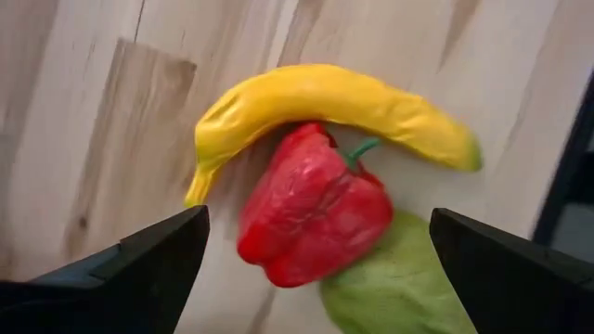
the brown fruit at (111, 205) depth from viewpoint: Not found.
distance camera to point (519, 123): 24 cm.
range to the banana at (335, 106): 16 cm.
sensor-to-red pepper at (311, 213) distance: 15 cm.
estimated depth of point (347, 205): 15 cm.
